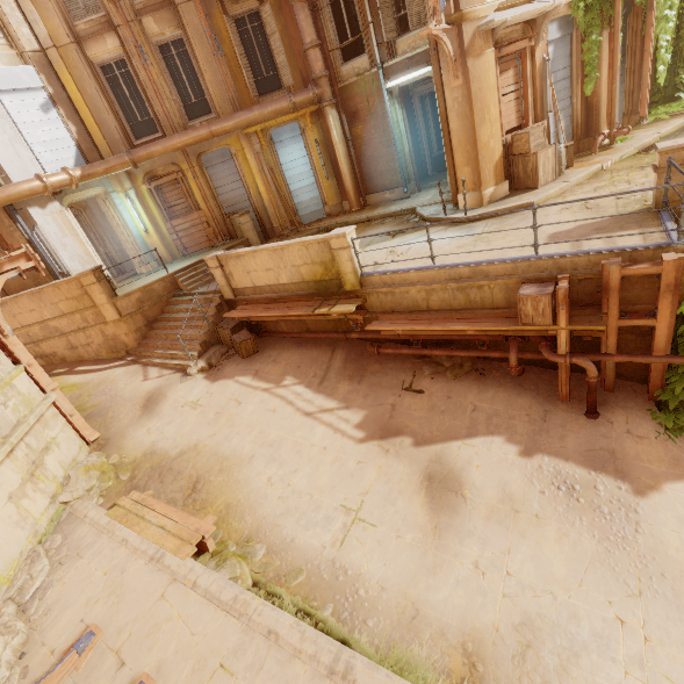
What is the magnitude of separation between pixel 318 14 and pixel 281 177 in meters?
5.52

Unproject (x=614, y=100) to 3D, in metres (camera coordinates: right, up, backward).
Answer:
(8.46, 7.52, -11.76)

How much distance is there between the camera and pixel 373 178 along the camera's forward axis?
50.2 feet

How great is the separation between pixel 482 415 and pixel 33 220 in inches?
593

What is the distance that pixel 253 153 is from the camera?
48.6 feet

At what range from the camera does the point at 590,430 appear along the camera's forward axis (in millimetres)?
7303

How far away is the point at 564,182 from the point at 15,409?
575 inches

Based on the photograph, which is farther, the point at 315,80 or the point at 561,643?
the point at 315,80

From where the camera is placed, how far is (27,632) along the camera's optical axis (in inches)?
229

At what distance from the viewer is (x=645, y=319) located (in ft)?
21.8

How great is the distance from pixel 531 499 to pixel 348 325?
583 centimetres

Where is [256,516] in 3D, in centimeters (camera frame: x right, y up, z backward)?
(-170, -342, -729)

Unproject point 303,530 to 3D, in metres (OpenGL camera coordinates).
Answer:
(-0.72, -3.49, -6.90)

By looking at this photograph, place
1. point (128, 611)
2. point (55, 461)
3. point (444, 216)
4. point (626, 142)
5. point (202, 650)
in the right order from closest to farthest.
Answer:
point (202, 650) → point (128, 611) → point (55, 461) → point (444, 216) → point (626, 142)

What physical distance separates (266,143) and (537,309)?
41.9ft

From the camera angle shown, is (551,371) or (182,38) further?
(182,38)

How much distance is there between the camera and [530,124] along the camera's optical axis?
1123 cm

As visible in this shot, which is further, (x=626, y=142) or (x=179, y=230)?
(x=179, y=230)

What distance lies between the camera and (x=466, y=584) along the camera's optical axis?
578 cm

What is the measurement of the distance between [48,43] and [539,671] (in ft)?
67.1

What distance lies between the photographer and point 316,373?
33.8 ft

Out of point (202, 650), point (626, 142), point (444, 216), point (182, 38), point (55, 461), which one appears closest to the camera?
point (202, 650)

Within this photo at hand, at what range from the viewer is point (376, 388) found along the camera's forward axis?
372 inches
